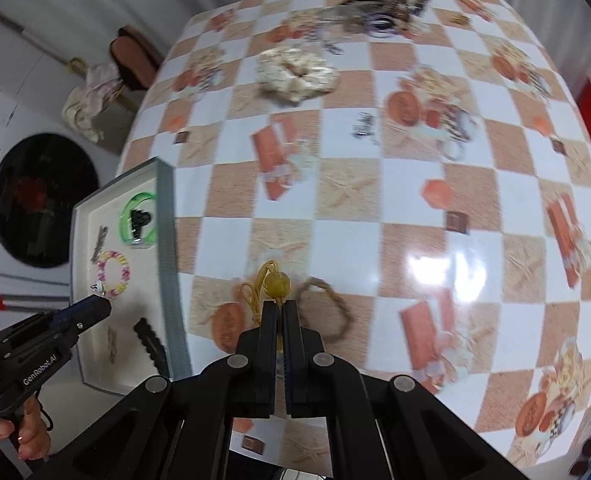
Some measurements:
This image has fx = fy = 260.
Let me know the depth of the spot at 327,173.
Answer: approximately 10.2 in
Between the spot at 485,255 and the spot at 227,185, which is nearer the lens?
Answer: the spot at 485,255
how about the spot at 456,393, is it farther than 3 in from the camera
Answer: yes
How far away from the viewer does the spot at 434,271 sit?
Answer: approximately 8.3 in
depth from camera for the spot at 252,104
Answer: approximately 12.0 in
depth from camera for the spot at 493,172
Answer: approximately 8.3 in
